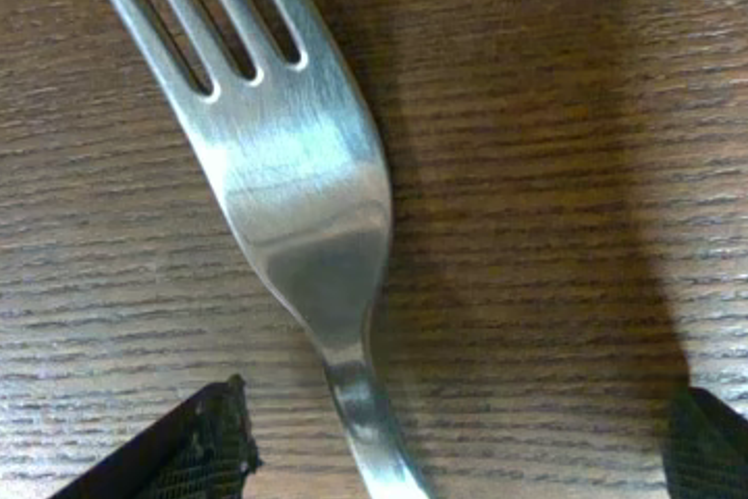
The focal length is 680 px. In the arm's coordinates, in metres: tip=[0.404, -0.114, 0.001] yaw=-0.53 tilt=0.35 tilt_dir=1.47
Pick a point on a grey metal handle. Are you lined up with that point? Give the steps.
Grey metal handle: at (397, 489)
Going straight down, the gripper lands at: (454, 397)
Gap right in the image ≈ -0.008 m
Gap up in the image ≈ -0.015 m
Image right, in the arm's axes = (cos(yaw), sin(yaw)) = (cos(-0.53), sin(-0.53)) = (0.863, -0.506)
Image up, in the arm's axes = (-sin(yaw), cos(yaw)) = (0.506, 0.863)
Move = gap right × image right + gap up × image up = -0.008 × (0.863, -0.506) + (-0.015) × (0.506, 0.863) = (-0.014, -0.009) m
Target = tip + move = (0.404, -0.114) + (-0.014, -0.009) = (0.390, -0.123) m
Distance to move = √((-0.014)² + (-0.009)²) = 0.017 m
Lined up (within 0.02 m)? 0.017 < 0.02, so yes
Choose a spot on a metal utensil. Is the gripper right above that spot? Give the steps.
Metal utensil: at (277, 125)
Going straight down, the gripper lands at: (454, 397)
Gap right in the image ≈ -0.024 m
Gap up in the image ≈ 0.041 m
Image right, in the arm's axes = (cos(yaw), sin(yaw)) = (cos(-0.53), sin(-0.53)) = (0.863, -0.506)
Image up, in the arm's axes = (-sin(yaw), cos(yaw)) = (0.506, 0.863)
Move = gap right × image right + gap up × image up = -0.024 × (0.863, -0.506) + 0.041 × (0.506, 0.863) = (0.000, 0.048) m
Target = tip + move = (0.404, -0.114) + (0.000, 0.048) = (0.404, -0.066) m
Distance to move = √(0.000² + 0.048²) = 0.048 m
Lined up (within 0.02 m)? 0.048 ≥ 0.02, so no
